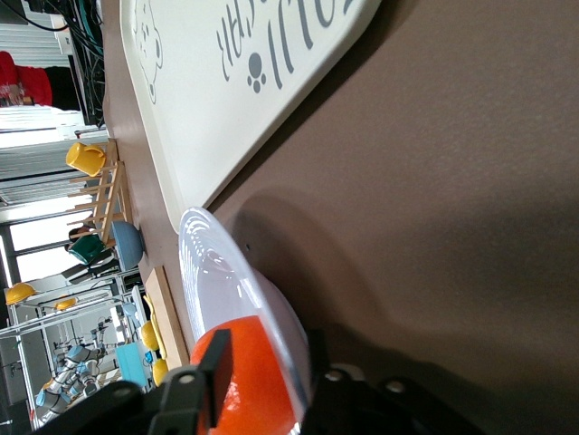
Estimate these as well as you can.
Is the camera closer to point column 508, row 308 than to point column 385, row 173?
Yes

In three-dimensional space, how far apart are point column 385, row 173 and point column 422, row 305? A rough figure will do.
Approximately 47 mm

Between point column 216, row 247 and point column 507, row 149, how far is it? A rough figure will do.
Approximately 168 mm

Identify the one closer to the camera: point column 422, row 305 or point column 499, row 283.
Point column 499, row 283

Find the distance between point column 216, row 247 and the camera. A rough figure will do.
Approximately 216 mm

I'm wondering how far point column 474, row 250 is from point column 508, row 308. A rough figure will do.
Approximately 17 mm

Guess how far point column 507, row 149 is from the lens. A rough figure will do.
Approximately 84 mm

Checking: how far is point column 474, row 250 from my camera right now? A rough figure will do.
Approximately 98 mm

